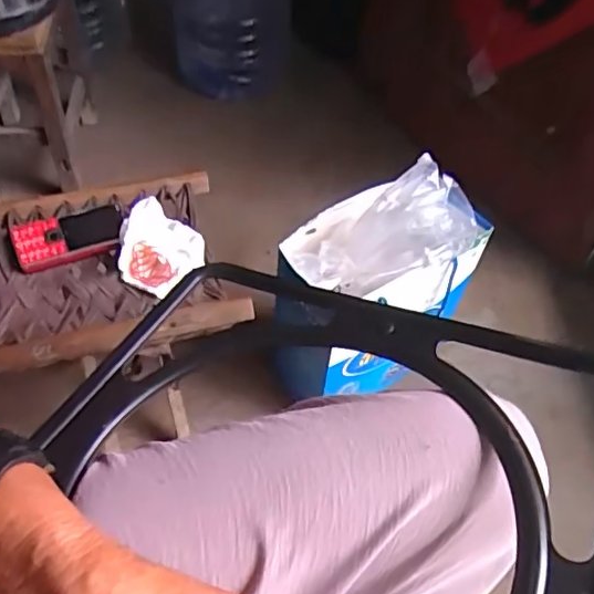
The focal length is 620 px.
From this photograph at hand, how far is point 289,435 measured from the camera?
34.6 centimetres

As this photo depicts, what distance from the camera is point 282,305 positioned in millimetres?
449

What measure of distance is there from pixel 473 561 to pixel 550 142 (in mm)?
909

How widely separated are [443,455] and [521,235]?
94.7 centimetres

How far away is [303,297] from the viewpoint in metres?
0.45

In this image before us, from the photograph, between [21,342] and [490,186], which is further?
[490,186]

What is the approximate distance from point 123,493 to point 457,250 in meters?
0.52

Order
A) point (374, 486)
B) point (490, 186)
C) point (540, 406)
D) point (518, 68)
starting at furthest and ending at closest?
point (490, 186), point (518, 68), point (540, 406), point (374, 486)

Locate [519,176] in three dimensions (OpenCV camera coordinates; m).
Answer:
(0.398, -0.212, 1.165)

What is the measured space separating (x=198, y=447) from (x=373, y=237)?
0.45 metres

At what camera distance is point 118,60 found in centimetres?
138.2

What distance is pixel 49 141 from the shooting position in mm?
1064

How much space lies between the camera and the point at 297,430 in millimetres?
349

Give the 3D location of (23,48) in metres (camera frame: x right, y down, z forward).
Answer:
(-0.425, -0.381, 0.986)

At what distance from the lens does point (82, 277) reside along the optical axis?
672 mm

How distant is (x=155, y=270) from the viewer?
685 millimetres

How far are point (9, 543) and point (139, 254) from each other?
1.461 ft

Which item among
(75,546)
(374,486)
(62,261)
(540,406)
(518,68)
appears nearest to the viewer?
(75,546)

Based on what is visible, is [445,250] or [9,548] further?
[445,250]

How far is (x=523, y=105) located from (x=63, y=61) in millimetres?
897

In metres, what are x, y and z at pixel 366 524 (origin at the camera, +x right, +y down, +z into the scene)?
(0.036, 0.120, 0.315)

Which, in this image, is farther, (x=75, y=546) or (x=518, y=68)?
(x=518, y=68)

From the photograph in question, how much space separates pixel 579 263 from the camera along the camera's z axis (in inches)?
43.09
